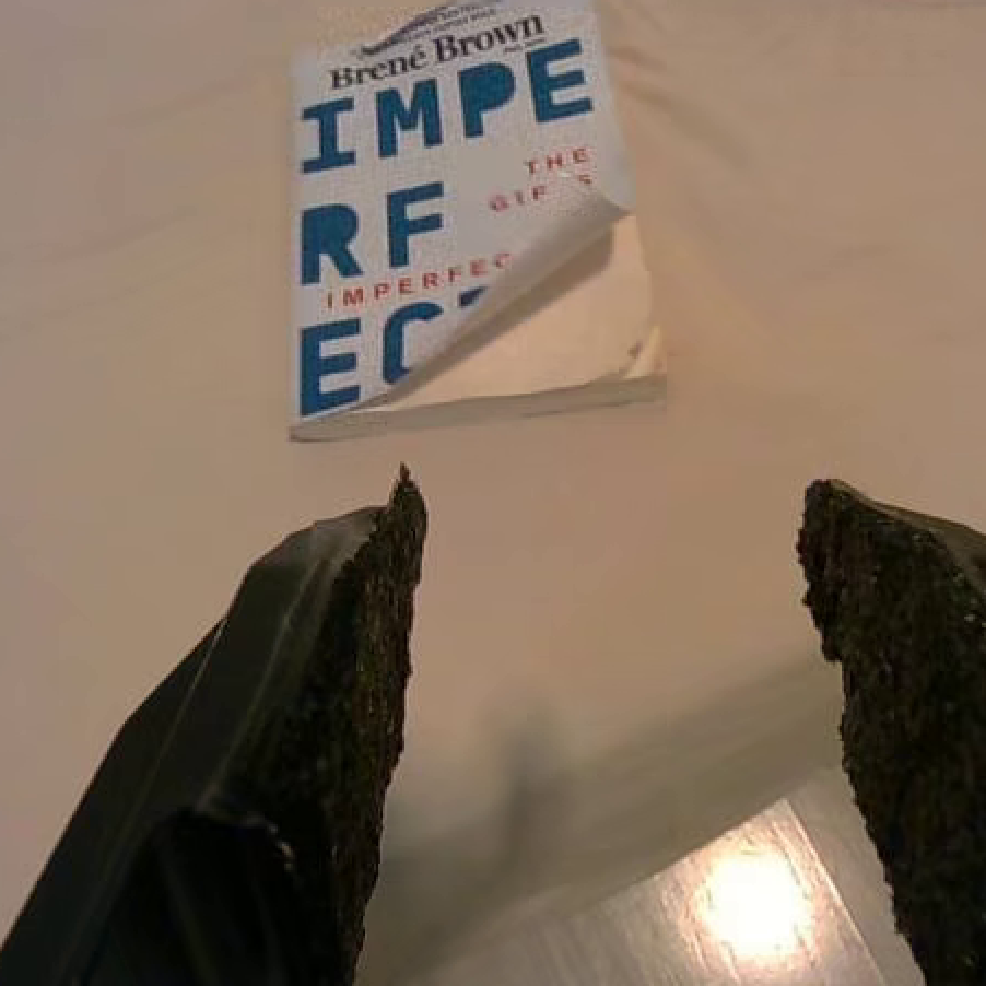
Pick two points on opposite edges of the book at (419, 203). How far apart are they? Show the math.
Physical size ≈ 10.7 cm
Opposite edges: (293, 220), (631, 176)
Size in the image = sqrt((631 - 293)^2 + (220 - 176)^2) = 341 px
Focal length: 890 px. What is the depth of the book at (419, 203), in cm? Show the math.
Distance = focal length * physical size / size in the image = 890 * 10.7 / 341 = 27.9 cm
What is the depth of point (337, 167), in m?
0.28
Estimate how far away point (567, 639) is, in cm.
23.2
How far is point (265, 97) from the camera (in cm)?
30.2
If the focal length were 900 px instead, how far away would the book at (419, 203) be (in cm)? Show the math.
Distance = focal length * physical size / size in the image = 900 * 10.7 / 341 = 28.2 cm
